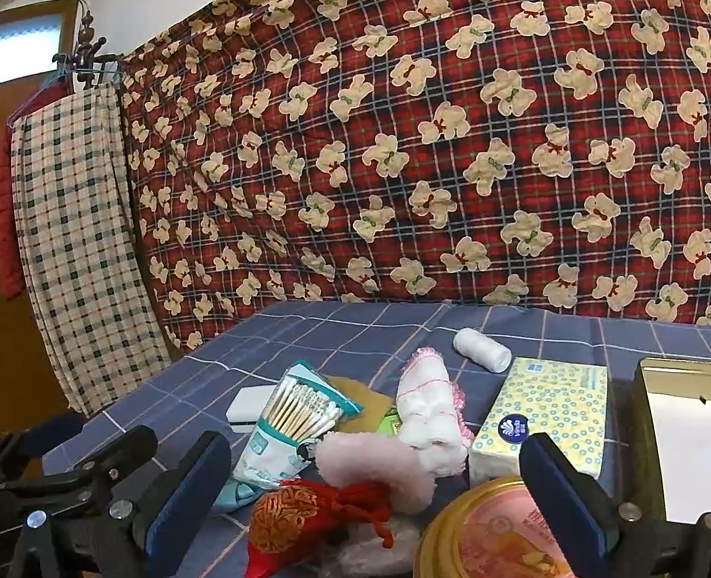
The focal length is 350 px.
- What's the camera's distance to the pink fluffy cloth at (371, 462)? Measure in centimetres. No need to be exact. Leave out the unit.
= 20
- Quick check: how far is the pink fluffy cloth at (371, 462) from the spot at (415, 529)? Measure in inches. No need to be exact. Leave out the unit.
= 2
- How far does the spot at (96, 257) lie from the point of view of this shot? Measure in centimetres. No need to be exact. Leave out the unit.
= 82
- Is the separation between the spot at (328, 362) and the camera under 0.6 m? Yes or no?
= yes
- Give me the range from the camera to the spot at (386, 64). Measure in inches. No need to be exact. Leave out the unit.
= 18
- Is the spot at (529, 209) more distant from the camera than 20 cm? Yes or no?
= yes
